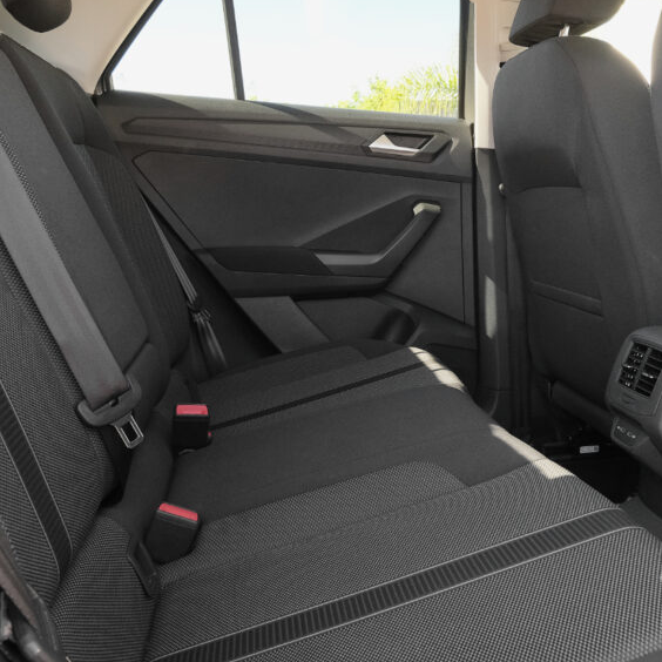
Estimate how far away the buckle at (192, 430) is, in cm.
108.0
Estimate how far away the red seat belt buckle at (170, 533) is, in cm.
80.5
